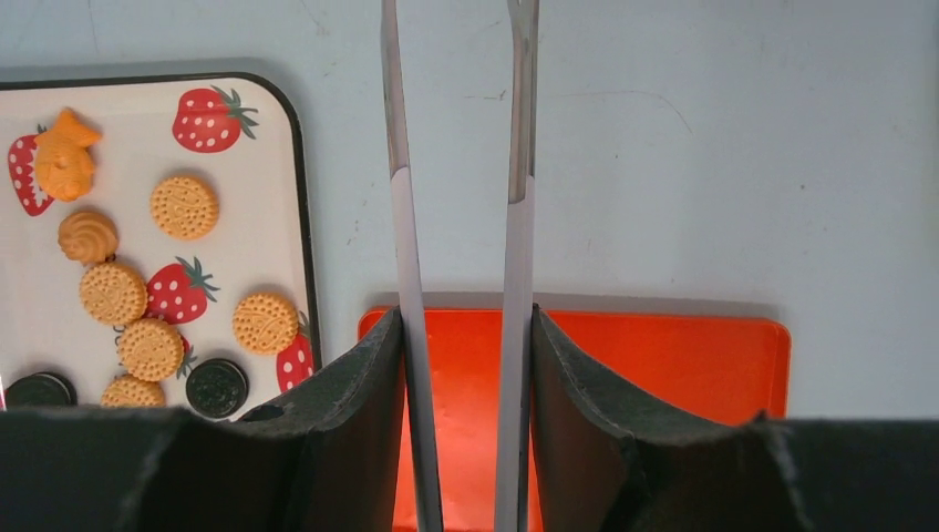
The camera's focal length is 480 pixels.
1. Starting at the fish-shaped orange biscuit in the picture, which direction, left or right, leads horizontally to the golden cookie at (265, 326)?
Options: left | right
right
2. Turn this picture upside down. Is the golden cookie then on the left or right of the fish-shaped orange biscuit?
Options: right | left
left
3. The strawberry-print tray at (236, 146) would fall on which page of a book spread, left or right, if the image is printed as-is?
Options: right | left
left
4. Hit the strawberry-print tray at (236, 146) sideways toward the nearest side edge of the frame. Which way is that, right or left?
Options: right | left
left
